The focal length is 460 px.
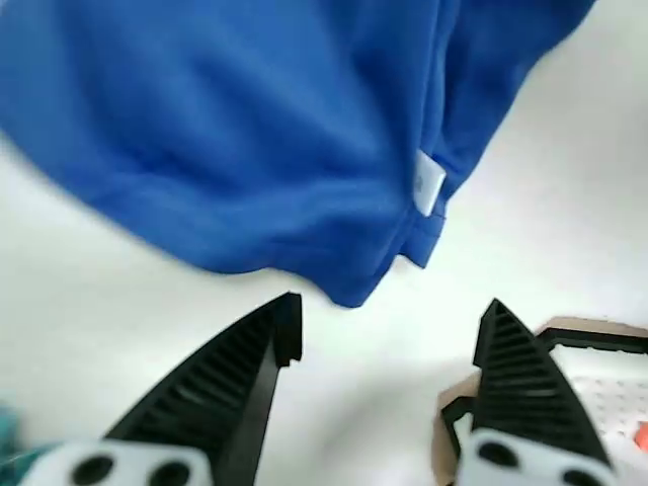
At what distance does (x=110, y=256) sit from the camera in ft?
0.562

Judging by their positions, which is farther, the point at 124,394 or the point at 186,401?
the point at 124,394

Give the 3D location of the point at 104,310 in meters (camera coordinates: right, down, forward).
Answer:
(-0.087, 0.026, 0.183)

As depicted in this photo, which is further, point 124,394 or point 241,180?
point 124,394

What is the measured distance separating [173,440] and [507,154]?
139 mm

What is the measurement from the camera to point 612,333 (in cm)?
21.1

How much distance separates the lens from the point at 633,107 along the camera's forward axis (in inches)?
6.17

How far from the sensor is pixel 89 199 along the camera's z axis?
0.159 meters

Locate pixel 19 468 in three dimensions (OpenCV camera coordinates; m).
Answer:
(-0.144, 0.106, 0.215)

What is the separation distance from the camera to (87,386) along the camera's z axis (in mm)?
202

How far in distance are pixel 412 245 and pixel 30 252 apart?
14.2cm

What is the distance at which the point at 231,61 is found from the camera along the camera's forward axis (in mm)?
135

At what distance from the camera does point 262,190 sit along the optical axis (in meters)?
0.158

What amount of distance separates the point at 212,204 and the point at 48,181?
0.180 ft

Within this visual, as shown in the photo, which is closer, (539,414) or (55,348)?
(539,414)

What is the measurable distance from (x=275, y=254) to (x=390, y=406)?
107 millimetres

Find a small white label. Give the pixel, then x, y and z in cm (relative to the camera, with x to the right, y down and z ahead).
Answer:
(430, 187), at (3.5, -1.9, 15.1)

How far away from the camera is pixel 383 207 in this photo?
0.520 ft
